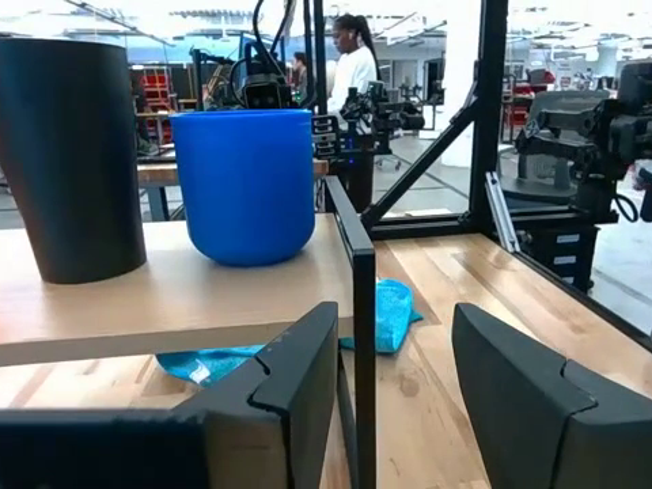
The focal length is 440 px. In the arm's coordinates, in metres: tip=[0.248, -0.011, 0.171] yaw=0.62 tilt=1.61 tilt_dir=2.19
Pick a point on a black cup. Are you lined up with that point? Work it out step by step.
Black cup: at (48, 83)
Going straight down, the gripper lands at: (402, 480)
Gap right in the picture ≈ -0.164 m
Gap up in the picture ≈ 0.128 m
Picture right, in the arm's axes = (cos(yaw), sin(yaw)) = (cos(0.62), sin(0.62)) = (0.814, 0.581)
Picture up, in the arm's axes = (-sin(yaw), cos(yaw)) = (-0.581, 0.814)
Move = gap right × picture right + gap up × picture up = -0.164 × (0.814, 0.581) + 0.128 × (-0.581, 0.814) = (-0.208, 0.009) m
Goal = tip + move = (0.248, -0.011) + (-0.208, 0.009) = (0.040, -0.002) m
Distance to move = √((-0.208)² + 0.009²) = 0.208 m
Lined up (within 0.02 m)? 0.208 ≥ 0.02, so no
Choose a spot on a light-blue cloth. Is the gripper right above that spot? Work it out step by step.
Light-blue cloth: at (201, 366)
Going straight down, the gripper lands at: (402, 480)
Gap right in the picture ≈ -0.162 m
Gap up in the picture ≈ 0.247 m
Picture right, in the arm's axes = (cos(yaw), sin(yaw)) = (cos(0.62), sin(0.62)) = (0.814, 0.581)
Picture up, in the arm's axes = (-sin(yaw), cos(yaw)) = (-0.581, 0.814)
Move = gap right × picture right + gap up × picture up = -0.162 × (0.814, 0.581) + 0.247 × (-0.581, 0.814) = (-0.275, 0.107) m
Goal = tip + move = (0.248, -0.011) + (-0.275, 0.107) = (-0.027, 0.096) m
Distance to move = √((-0.275)² + 0.107²) = 0.295 m
Lined up (within 0.02 m)? 0.295 ≥ 0.02, so no
